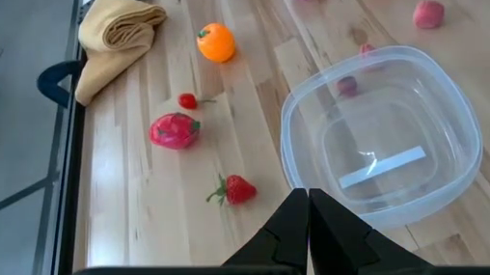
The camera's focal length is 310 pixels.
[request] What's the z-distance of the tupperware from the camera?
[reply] 32.2 cm.
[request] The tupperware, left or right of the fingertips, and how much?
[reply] Right: 9.1 cm.
